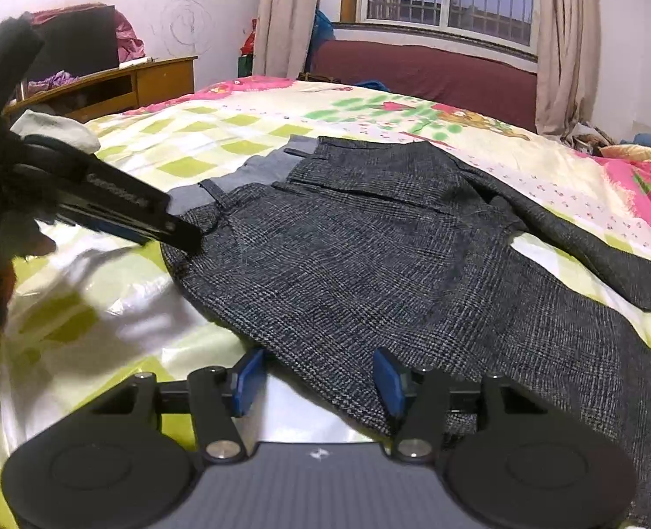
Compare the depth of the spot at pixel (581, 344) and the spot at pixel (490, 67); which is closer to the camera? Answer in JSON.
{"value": "spot at pixel (581, 344)"}
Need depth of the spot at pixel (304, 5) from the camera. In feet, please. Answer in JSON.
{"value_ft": 6.0}
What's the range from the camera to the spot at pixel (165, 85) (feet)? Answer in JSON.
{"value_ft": 4.3}
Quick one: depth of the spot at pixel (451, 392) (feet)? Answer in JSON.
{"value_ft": 0.3}
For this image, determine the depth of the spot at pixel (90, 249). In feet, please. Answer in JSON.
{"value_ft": 0.7}
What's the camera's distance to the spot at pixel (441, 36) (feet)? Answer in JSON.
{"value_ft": 5.6}
